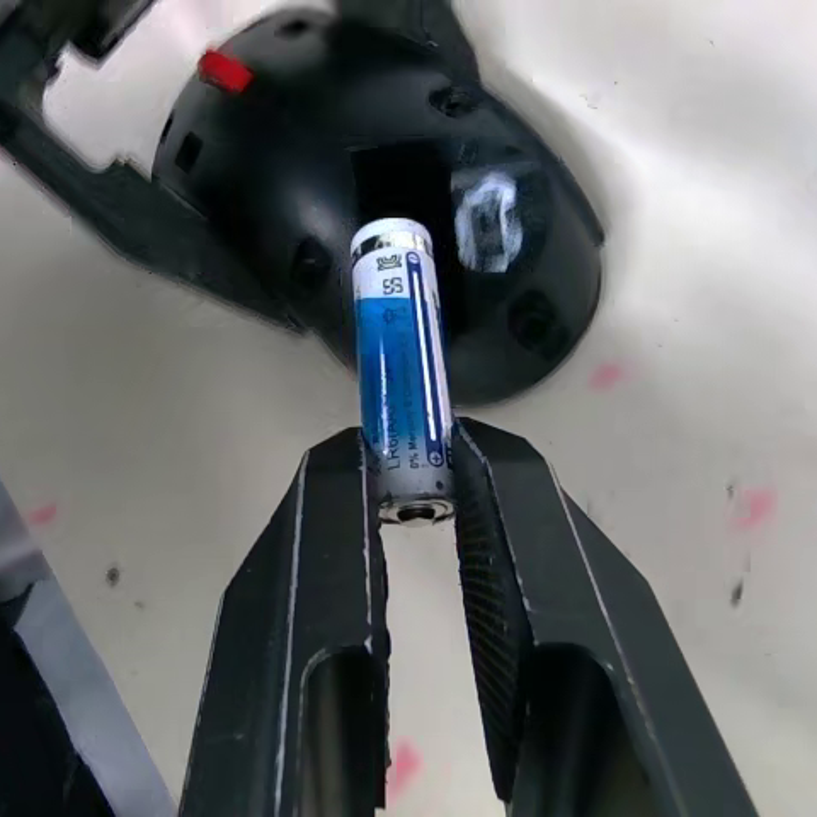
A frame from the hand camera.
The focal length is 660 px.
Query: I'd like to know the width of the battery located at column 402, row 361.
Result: 1.3 cm
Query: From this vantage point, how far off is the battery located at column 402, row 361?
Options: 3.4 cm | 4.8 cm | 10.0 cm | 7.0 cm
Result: 10.0 cm
